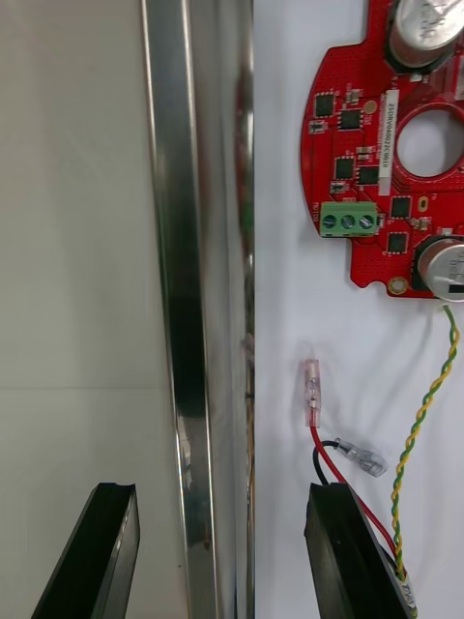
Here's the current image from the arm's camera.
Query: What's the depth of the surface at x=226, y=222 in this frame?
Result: approx. 11.1 centimetres
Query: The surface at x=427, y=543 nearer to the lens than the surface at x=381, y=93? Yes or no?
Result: no
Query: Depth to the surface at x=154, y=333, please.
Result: approx. 14.3 centimetres
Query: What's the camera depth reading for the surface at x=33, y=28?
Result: approx. 11.7 centimetres
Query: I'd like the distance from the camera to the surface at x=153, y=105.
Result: approx. 8.9 centimetres
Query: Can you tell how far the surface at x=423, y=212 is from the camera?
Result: approx. 11.2 centimetres
